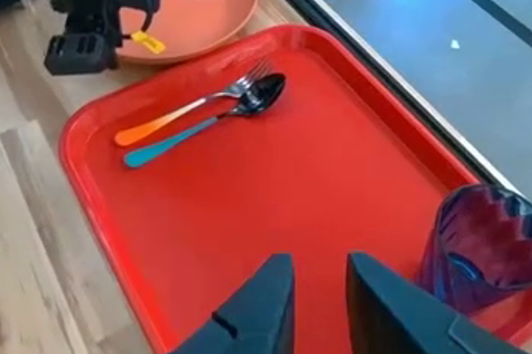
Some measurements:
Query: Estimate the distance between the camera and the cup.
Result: Roughly 43.1 cm.
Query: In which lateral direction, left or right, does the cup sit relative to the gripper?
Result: Right.
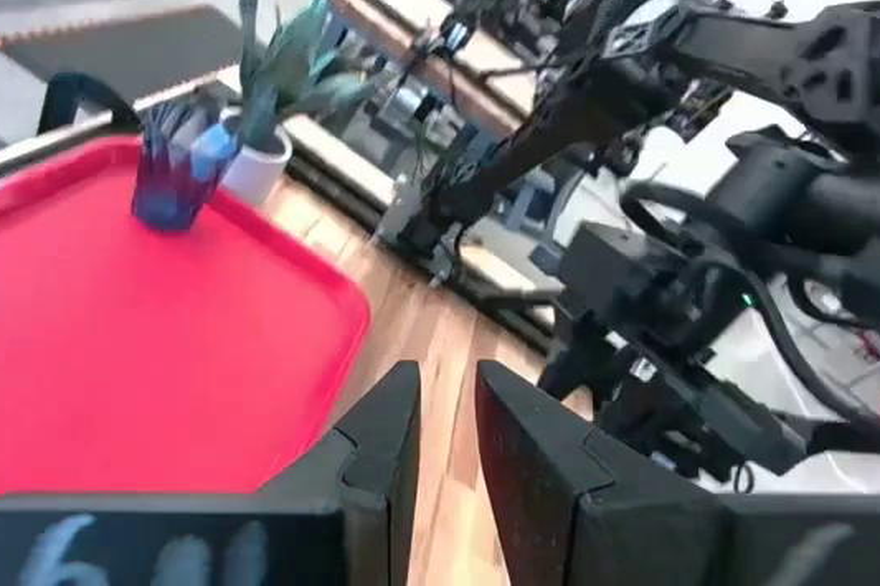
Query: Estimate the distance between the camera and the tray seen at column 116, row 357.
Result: Roughly 44.3 cm.
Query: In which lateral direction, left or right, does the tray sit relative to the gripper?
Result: Left.
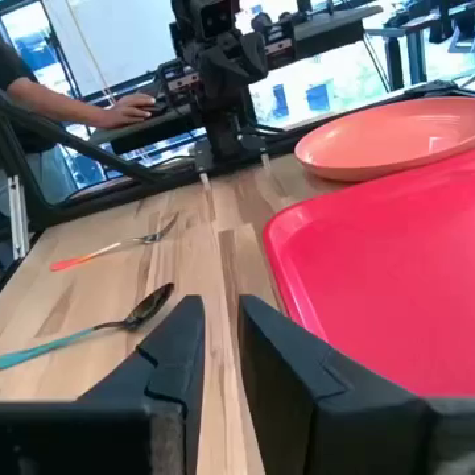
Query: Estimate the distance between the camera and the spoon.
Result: Roughly 41.8 cm.
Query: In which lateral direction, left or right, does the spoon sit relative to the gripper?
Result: Left.
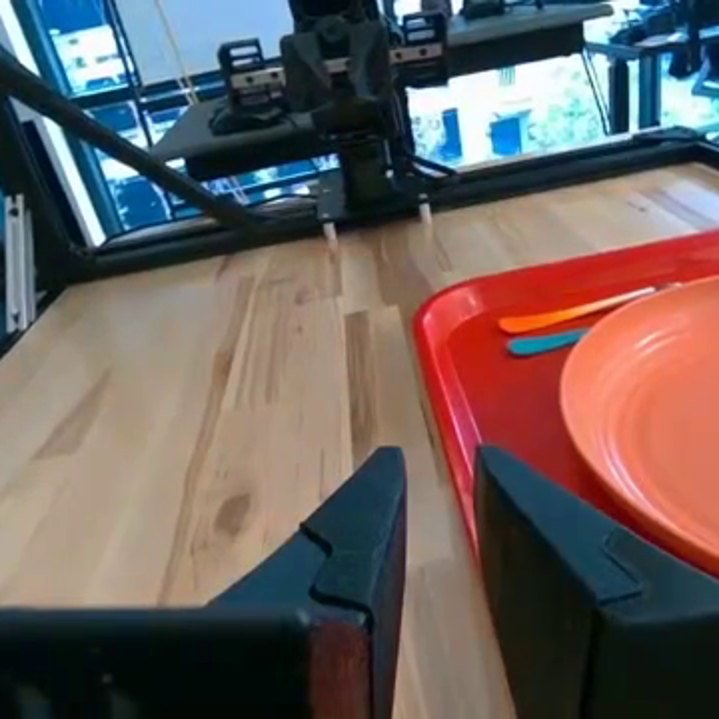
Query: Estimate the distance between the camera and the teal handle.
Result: Roughly 42.7 cm.
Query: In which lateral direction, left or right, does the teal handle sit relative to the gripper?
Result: Right.
